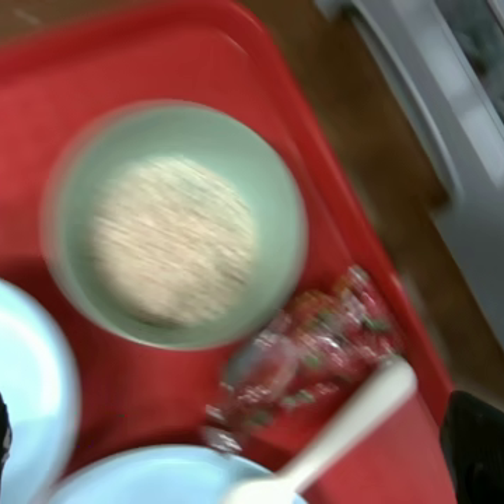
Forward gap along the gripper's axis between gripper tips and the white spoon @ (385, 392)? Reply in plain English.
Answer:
Only counting the approach direction, the white spoon @ (385, 392) is forward of the fingertip plane by 5.0 inches.
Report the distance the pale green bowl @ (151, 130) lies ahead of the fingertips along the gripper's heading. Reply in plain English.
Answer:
Moving straight along its axis, the tool tip reaches the level of the pale green bowl @ (151, 130) after 6.7 inches.
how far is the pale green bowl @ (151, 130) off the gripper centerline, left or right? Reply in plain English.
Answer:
The lateral move that lines the hand up with the pale green bowl @ (151, 130) is 1.6 inches left.
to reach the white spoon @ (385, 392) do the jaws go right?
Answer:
yes
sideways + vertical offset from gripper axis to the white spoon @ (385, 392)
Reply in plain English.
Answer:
The alignment correction needed for the white spoon @ (385, 392) in the gripper frame is 3.6 inches right and 4.5 inches down.
